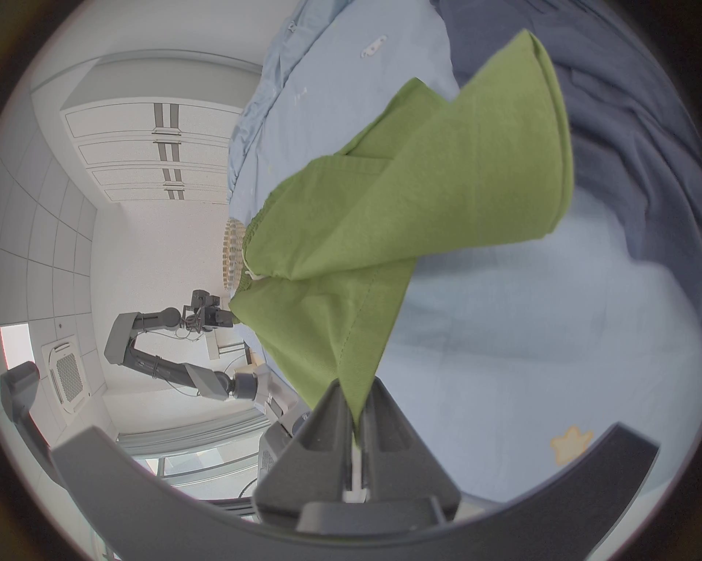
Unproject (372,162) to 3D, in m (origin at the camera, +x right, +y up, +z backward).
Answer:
(0.020, 0.107, -0.153)

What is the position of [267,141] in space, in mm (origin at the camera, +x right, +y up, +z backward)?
(-254, 432, -476)

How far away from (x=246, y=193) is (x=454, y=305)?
2.772 ft

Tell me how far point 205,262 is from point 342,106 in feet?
10.534

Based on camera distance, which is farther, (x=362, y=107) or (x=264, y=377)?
(x=264, y=377)

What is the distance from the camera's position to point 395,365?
178 mm

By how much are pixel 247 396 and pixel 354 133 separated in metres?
0.662

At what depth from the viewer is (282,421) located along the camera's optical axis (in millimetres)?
300

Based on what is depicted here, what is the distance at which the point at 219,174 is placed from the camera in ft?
4.989

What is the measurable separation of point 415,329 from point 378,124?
19.2 cm

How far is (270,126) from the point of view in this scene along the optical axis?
0.466 m

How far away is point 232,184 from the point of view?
3.325ft

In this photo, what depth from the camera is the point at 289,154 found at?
0.347 meters

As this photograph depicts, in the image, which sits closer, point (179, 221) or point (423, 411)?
point (423, 411)

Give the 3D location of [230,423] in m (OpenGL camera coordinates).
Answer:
(-2.149, -2.569, -2.563)

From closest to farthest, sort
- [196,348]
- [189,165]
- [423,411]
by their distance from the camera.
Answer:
[423,411]
[189,165]
[196,348]

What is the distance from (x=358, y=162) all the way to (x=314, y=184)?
7.0cm

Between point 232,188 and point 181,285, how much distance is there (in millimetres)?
2197

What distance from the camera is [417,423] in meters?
0.158

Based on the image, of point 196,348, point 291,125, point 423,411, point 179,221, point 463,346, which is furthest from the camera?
point 196,348

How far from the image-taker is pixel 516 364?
9.6 cm

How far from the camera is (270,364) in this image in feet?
1.657

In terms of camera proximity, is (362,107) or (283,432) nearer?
(362,107)
